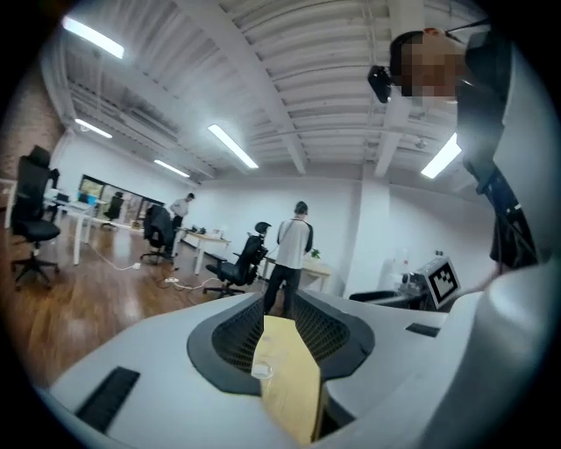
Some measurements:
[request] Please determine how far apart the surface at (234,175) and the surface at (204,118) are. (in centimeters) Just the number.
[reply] 209.6
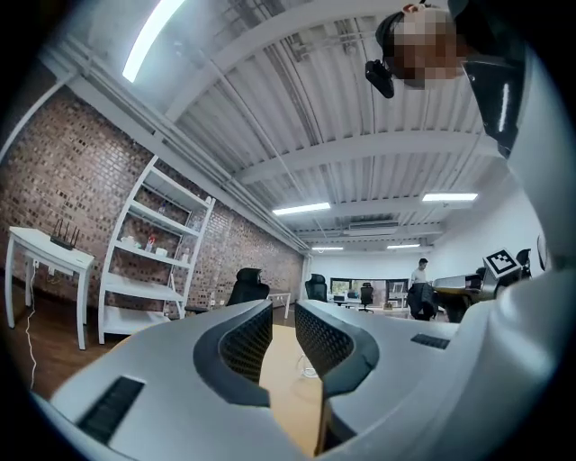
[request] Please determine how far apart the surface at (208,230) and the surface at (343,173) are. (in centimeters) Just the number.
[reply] 272.7
